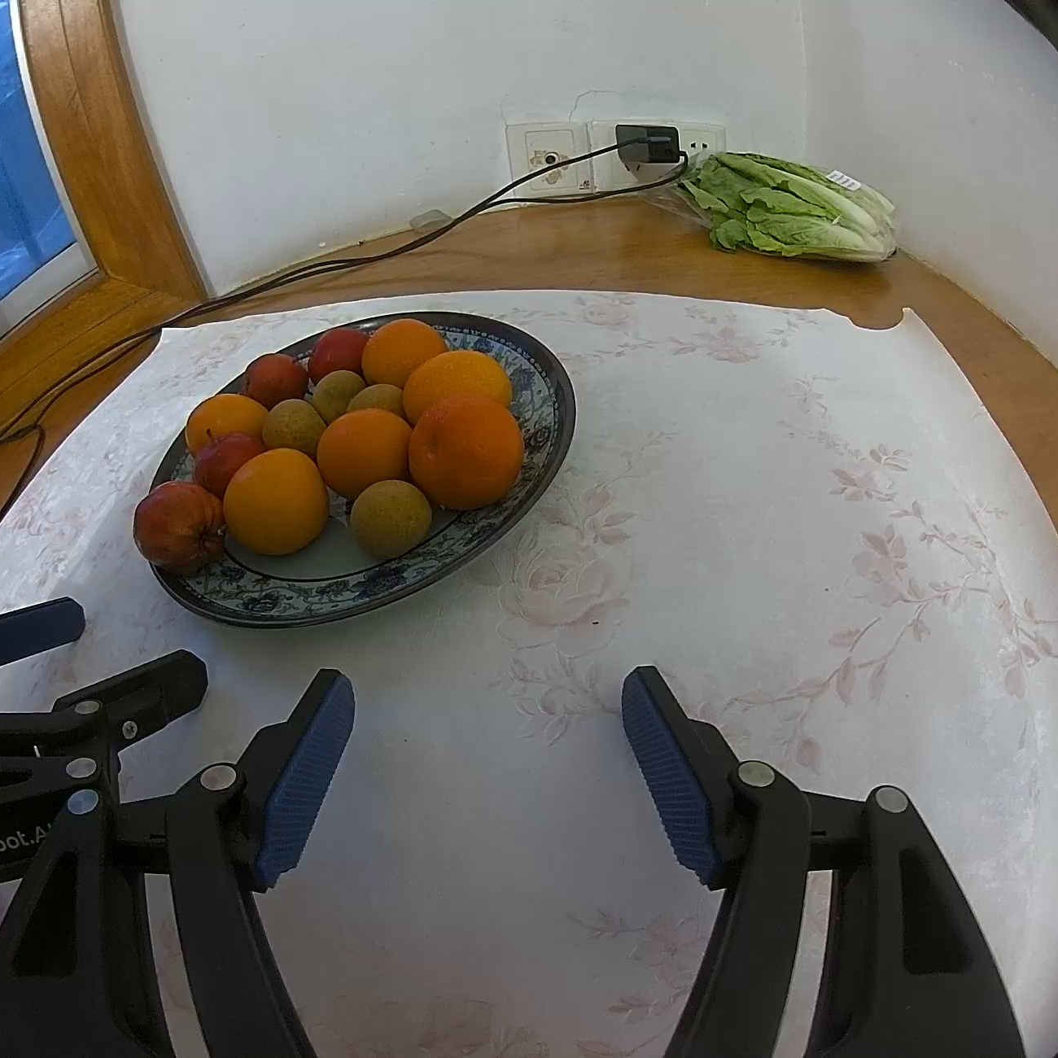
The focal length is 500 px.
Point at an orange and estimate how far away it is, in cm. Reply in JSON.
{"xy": [464, 449], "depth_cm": 13.9}
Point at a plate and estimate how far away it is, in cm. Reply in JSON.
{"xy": [328, 582], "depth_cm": 15.0}
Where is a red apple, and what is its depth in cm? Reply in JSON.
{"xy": [337, 351], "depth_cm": 19.7}
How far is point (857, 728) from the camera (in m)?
0.103
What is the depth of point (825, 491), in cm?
15.1
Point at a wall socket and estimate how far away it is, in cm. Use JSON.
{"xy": [540, 145], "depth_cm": 38.7}
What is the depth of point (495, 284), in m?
0.306
